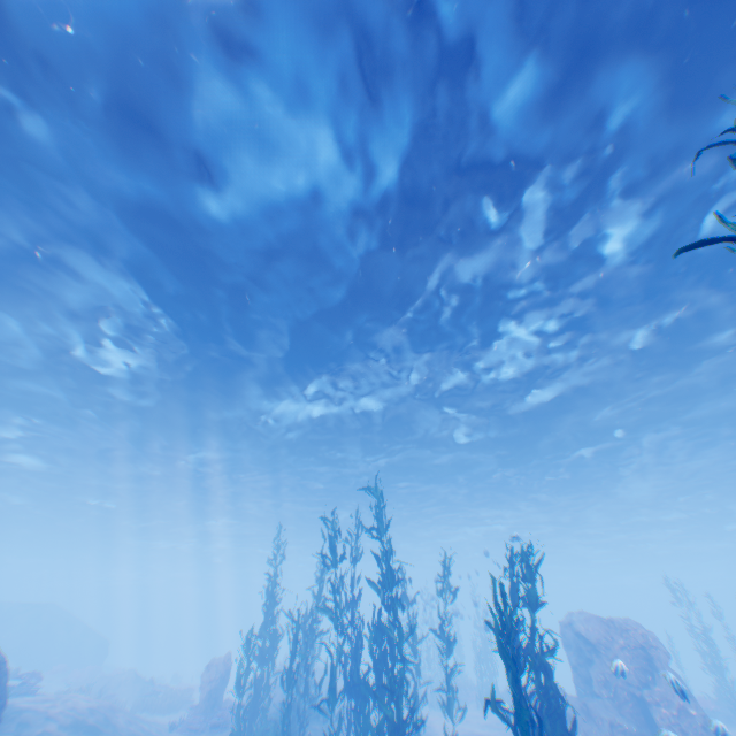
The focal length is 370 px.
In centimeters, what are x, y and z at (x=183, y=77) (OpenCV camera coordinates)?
(-379, -596, 755)

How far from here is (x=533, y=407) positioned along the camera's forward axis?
59.1 feet

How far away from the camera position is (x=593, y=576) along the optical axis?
207 feet

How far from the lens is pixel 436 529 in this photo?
37.7 metres

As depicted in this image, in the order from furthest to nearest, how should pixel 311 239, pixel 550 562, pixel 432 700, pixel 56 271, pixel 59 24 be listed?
1. pixel 550 562
2. pixel 432 700
3. pixel 56 271
4. pixel 311 239
5. pixel 59 24

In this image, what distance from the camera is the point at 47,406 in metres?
18.3

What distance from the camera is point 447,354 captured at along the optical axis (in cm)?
1476

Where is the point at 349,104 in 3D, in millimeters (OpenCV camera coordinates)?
(-407, -5665, 7898)

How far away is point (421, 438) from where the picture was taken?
20.9 meters

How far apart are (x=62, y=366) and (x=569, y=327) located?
67.1 ft

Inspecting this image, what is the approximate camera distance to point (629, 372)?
51.1 feet

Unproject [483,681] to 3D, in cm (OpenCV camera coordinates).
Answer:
(911, 2470, 2900)

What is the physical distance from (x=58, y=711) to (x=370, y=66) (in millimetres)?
21282

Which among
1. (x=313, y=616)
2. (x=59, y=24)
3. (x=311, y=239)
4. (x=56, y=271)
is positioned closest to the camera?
(x=59, y=24)

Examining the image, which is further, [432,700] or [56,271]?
[432,700]

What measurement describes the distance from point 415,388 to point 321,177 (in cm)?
1000

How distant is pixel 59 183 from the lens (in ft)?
30.6

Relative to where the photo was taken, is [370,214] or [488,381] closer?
[370,214]

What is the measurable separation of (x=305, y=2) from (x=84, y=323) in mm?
12535

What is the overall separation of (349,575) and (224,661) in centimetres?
4955

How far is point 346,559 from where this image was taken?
5191 centimetres

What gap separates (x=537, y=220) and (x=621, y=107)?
2.76 metres

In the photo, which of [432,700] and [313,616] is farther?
[432,700]
